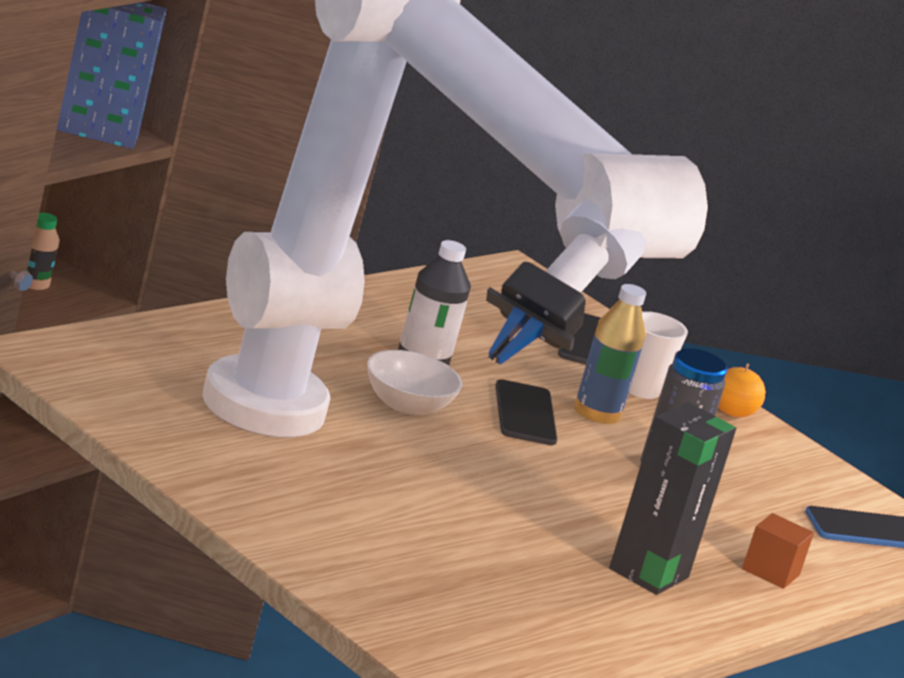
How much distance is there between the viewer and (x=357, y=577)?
338.0cm

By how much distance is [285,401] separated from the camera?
11.911ft

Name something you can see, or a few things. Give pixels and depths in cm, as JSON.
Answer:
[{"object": "cup", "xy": [656, 353], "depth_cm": 392.7}, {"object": "bowl", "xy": [412, 381], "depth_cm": 381.2}]

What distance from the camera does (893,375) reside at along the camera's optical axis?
21.186 feet

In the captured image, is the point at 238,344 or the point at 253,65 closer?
the point at 238,344

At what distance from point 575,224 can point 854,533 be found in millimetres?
645

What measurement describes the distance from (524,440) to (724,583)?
0.332 m

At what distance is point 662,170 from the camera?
3340 mm

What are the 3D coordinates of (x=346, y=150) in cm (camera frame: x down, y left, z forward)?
(-20.5, 11.5, 348.1)

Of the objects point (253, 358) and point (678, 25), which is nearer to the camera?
point (253, 358)

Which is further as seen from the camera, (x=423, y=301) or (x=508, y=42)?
(x=508, y=42)

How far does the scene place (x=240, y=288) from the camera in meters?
3.598

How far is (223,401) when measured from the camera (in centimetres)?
361.7

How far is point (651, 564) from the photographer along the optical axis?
3.502m

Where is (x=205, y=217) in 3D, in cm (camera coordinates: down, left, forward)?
(-17.5, 35.3, 459.7)

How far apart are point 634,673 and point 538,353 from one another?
744 mm

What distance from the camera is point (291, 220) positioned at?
353.7cm

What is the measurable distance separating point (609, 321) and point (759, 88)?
2398 millimetres
